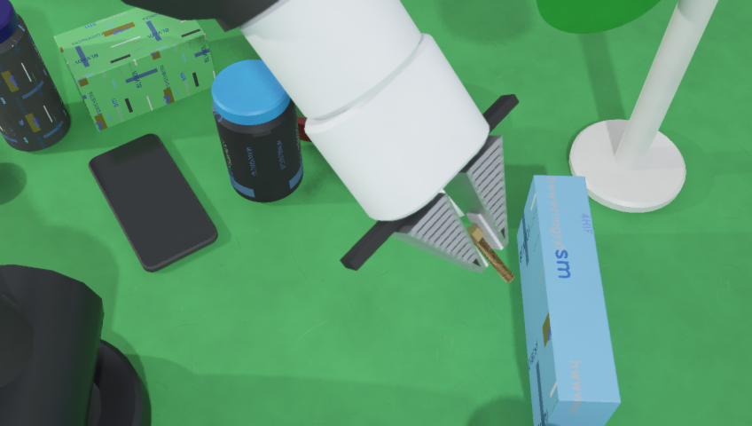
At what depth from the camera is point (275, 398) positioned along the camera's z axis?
1.918 feet

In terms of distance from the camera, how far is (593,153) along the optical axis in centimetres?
70.9

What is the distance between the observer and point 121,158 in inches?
28.05

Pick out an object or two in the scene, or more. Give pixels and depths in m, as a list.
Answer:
- bolt (489,253): 0.401 m
- jar (257,131): 0.608 m

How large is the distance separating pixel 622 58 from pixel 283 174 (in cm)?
39.4

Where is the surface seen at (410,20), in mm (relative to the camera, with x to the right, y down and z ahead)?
(15, -87, 342)

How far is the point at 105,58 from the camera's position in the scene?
2.307 feet

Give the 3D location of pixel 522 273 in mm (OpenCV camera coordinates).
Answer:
(124, 51, 637)

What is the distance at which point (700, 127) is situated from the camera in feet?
2.45

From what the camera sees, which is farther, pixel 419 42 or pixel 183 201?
pixel 183 201

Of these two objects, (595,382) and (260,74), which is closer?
(595,382)

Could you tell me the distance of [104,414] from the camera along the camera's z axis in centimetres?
54.1

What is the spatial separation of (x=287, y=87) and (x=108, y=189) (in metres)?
0.41

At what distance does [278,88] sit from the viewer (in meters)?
0.61

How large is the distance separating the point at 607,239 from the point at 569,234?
121 mm

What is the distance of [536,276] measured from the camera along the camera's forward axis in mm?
576

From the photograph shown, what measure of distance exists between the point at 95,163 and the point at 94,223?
6.3 centimetres

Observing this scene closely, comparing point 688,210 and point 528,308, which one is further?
point 688,210
